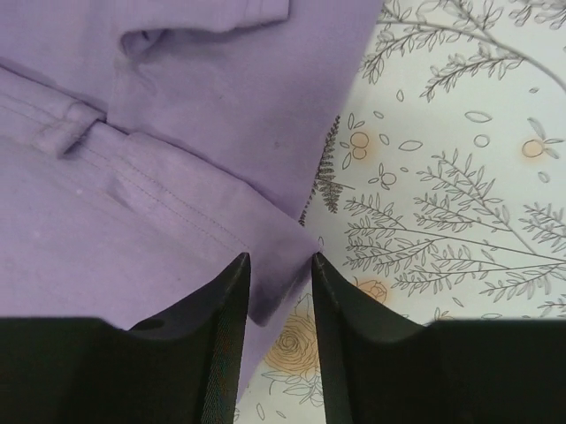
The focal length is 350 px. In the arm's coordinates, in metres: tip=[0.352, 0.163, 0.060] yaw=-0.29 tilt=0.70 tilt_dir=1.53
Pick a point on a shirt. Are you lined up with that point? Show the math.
Shirt: at (178, 177)
Spot straight below the gripper: (285, 252)
Offset right in the picture: about -0.056 m
Offset up in the picture: about 0.033 m
Picture right, in the arm's axes = (cos(yaw), sin(yaw)) = (cos(-0.29), sin(-0.29)) = (0.958, -0.286)
Picture up, in the arm's axes = (-sin(yaw), cos(yaw)) = (0.286, 0.958)
Move = offset right * picture right + offset up * picture up = -0.056 * (0.958, -0.286) + 0.033 * (0.286, 0.958) = (-0.044, 0.048) m
Target = tip + move = (0.352, 0.163) + (-0.044, 0.048) = (0.308, 0.211) m
Distance to move = sqrt((-0.044)^2 + 0.048^2) = 0.065 m
Lined up (within 0.02 m)? 0.065 >= 0.02, so no
